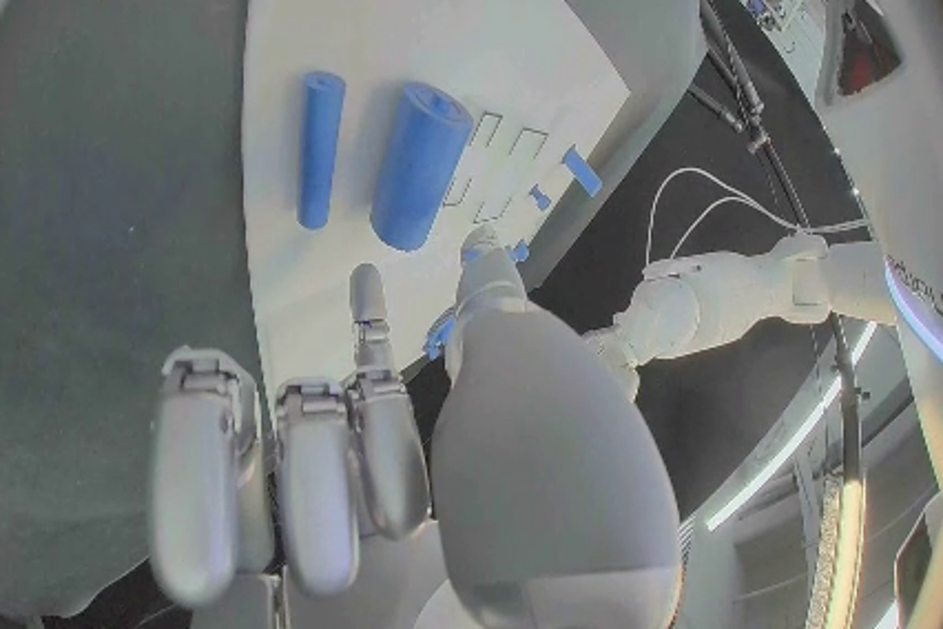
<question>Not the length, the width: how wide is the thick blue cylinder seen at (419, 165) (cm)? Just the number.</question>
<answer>3.0</answer>
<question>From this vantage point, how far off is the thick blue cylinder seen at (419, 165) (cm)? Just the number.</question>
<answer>11.2</answer>
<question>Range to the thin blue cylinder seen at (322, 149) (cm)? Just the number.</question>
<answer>9.0</answer>
